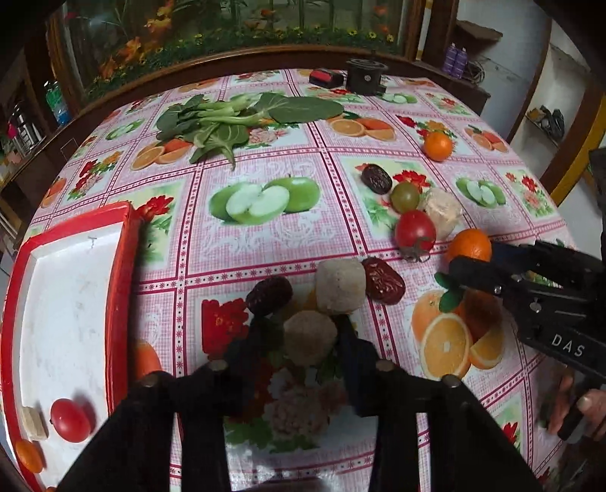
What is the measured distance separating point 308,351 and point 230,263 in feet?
0.253

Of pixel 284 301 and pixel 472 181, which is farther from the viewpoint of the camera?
pixel 472 181

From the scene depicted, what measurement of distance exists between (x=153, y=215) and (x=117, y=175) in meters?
0.119

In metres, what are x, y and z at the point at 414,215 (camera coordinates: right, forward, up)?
(0.074, 0.135, 0.029)

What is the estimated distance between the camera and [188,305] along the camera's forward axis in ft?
0.429

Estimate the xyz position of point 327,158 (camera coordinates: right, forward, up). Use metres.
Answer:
(0.026, 0.202, 0.096)

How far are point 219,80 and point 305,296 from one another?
447 mm

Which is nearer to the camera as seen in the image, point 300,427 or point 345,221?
point 300,427

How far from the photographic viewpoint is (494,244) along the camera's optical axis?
0.128 m

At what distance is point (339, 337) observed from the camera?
101 mm

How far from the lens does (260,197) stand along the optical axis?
6.85 inches

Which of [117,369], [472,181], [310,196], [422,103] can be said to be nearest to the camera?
[117,369]

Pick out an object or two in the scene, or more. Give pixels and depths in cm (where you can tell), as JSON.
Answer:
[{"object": "black pot", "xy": [366, 78], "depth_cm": 28.1}, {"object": "fruit-print tablecloth", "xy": [265, 235], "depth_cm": 15.6}, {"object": "red-rimmed white tray", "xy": [121, 265], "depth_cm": 11.3}, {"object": "red tomato", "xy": [71, 420]}, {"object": "pale beige chunk", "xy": [310, 337], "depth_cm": 10.2}]

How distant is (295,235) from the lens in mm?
157

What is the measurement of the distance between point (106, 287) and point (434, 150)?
335 mm

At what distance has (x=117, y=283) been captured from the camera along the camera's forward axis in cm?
10.5

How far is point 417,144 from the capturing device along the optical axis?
23.3 cm

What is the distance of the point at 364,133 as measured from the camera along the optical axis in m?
0.234
